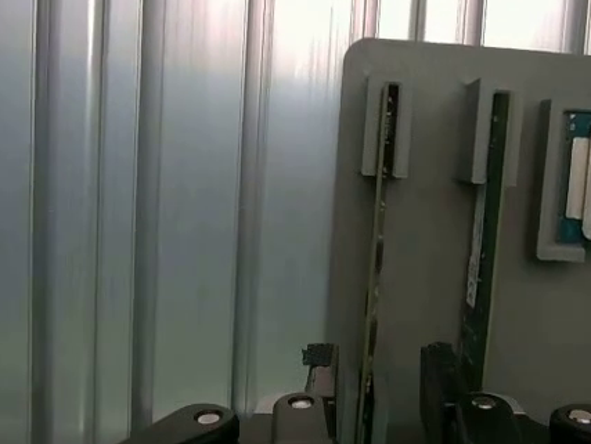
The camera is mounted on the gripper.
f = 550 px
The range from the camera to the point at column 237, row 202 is 21.3 cm.
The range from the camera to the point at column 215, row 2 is 20.6 cm.
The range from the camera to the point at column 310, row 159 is 20.8 cm.
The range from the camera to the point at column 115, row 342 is 22.5 cm.
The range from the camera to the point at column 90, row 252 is 22.2 cm.
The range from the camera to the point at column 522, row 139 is 19.2 cm.
